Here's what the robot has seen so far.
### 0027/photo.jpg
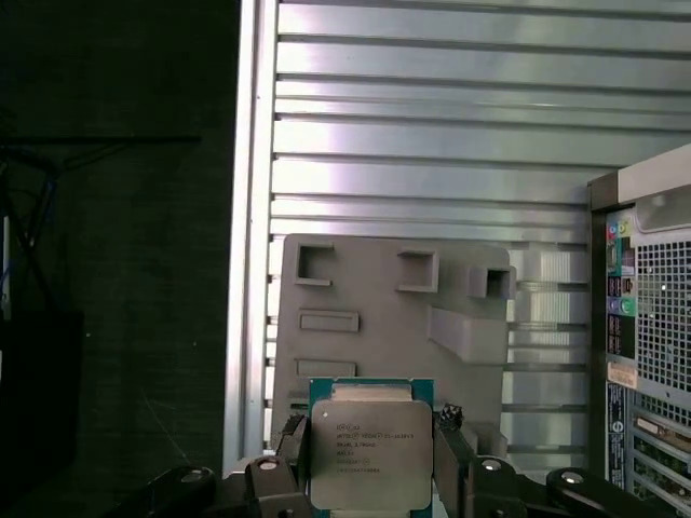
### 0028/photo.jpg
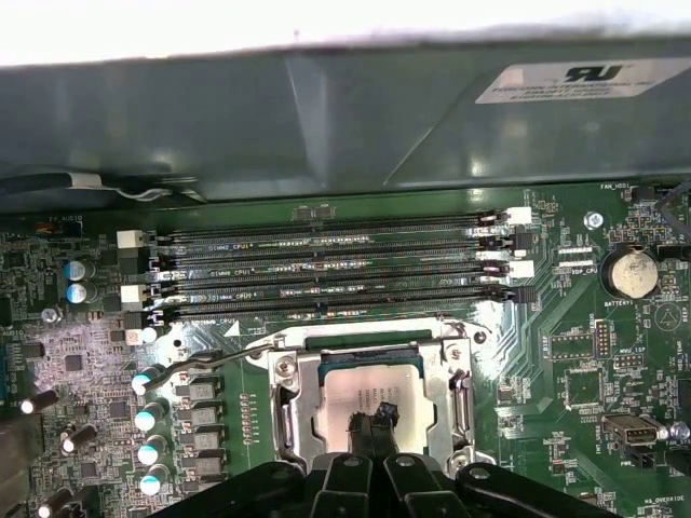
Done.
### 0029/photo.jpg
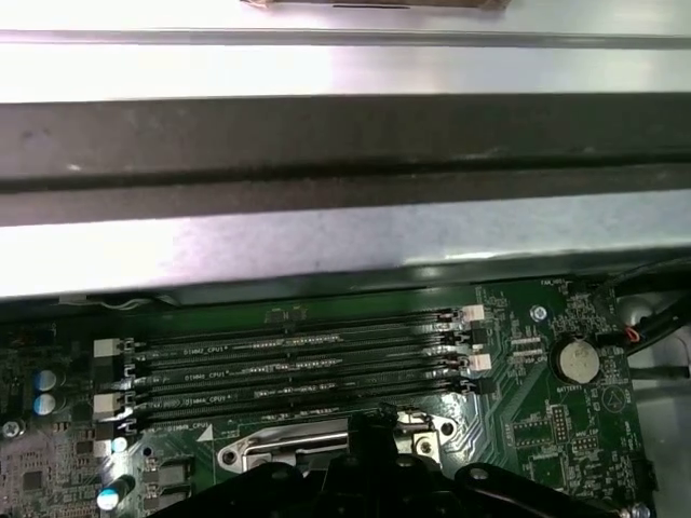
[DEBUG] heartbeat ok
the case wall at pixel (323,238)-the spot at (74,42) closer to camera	the case wall at pixel (323,238)
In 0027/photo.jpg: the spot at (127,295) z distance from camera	123.7cm
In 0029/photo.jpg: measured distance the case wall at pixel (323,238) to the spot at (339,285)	13.8cm
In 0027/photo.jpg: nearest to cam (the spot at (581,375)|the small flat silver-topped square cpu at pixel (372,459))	the small flat silver-topped square cpu at pixel (372,459)
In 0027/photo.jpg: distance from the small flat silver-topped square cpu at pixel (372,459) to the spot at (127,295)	126.1cm
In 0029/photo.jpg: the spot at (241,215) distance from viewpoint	4.3cm
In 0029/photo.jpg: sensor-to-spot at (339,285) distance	18.1cm
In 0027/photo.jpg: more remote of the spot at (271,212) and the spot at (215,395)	the spot at (215,395)
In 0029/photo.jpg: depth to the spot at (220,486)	9.7cm
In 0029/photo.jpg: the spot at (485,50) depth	24.6cm
